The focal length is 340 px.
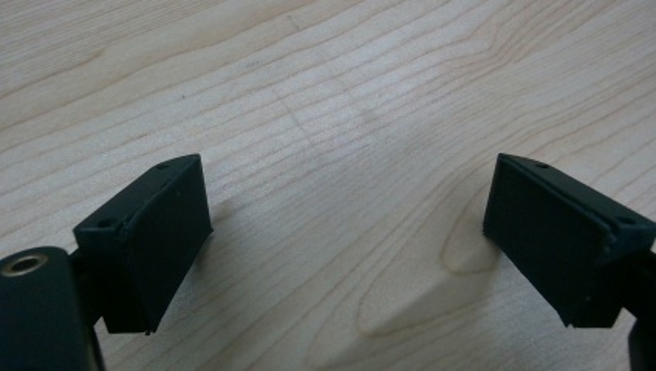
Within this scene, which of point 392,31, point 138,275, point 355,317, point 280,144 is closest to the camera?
point 138,275

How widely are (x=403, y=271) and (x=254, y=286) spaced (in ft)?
0.137

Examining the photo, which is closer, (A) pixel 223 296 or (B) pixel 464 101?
(A) pixel 223 296

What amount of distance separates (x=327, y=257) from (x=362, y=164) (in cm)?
3.2

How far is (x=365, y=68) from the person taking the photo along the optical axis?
123mm

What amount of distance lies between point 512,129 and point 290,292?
9.1cm

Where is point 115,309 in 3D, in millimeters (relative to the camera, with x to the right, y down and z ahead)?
(-41, 24, 64)

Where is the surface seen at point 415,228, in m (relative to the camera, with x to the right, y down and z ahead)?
(0.026, 0.013, 0.100)

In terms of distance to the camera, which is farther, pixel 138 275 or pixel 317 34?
pixel 317 34

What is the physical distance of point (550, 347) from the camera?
0.088 meters

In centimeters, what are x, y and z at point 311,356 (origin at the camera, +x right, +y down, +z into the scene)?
(-0.4, 4.4, 8.6)

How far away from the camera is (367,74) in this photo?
0.122 m

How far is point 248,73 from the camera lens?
0.121 metres

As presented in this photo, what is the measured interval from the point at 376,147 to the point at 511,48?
70 mm

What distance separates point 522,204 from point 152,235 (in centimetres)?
8.2

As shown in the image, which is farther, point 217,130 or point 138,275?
point 217,130

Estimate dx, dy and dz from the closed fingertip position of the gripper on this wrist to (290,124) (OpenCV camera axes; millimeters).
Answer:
(-18, -16, 6)

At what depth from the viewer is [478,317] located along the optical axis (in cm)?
9.1

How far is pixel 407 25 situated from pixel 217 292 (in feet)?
0.390

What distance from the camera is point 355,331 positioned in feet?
0.291

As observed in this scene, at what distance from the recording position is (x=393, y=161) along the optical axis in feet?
0.356

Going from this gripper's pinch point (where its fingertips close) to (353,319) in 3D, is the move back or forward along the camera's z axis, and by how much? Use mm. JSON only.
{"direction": "back", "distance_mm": 18}

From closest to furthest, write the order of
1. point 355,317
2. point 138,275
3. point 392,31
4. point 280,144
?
point 138,275, point 355,317, point 280,144, point 392,31

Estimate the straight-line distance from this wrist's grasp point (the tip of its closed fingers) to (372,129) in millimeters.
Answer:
18

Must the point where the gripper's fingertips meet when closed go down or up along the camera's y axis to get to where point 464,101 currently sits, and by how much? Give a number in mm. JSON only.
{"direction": "up", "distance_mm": 25}

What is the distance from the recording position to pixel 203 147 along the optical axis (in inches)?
4.30

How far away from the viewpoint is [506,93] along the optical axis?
12.0 centimetres
